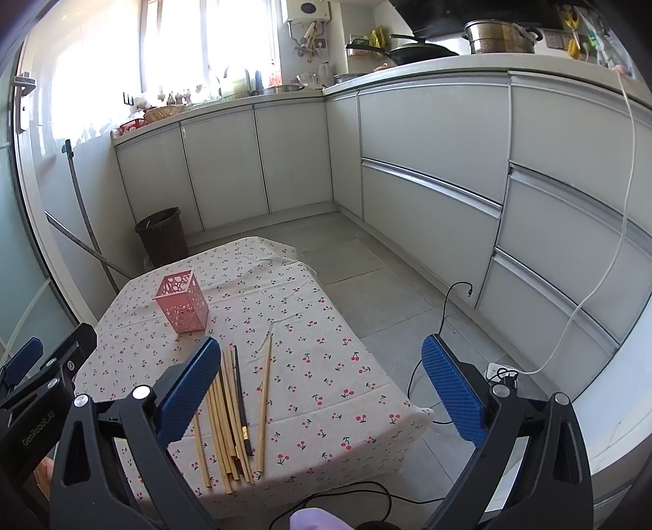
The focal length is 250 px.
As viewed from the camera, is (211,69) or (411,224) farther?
(211,69)

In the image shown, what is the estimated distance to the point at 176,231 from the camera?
106.6 cm

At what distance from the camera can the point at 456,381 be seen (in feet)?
0.25

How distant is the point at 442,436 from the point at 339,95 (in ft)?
4.62

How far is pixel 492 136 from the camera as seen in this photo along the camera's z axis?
425 mm

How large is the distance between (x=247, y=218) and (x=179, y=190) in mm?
441

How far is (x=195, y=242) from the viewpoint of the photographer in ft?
4.47

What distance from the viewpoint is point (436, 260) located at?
792 mm

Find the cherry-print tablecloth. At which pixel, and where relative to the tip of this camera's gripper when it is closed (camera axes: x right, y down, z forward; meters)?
(326, 367), offset (0.006, 0.113, 0.236)

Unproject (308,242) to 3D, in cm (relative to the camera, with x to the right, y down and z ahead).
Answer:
(-6.9, -13.9, 129.4)

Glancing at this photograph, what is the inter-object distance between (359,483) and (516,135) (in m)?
0.80

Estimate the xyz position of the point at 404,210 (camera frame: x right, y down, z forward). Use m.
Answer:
(0.310, -0.220, 0.890)

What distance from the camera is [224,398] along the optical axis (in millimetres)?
323

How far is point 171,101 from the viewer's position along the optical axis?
4.242 feet

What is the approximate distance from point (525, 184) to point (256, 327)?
63.7 centimetres

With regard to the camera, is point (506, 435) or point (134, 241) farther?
point (134, 241)

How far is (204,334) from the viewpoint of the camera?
44.2 centimetres

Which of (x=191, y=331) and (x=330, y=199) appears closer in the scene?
(x=191, y=331)
